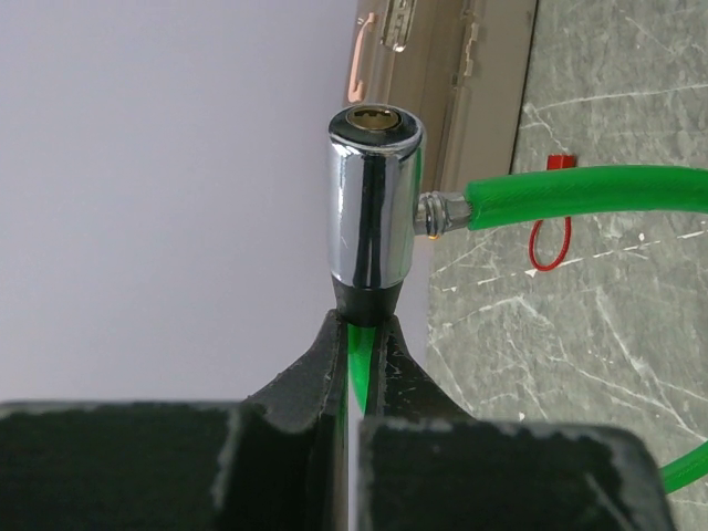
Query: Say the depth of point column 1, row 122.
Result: Roughly 69.8cm.
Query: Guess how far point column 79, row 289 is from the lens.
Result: It's about 69.7cm away.
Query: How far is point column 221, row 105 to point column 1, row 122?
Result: Just about 29.8cm.
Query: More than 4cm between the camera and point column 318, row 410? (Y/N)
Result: Y.
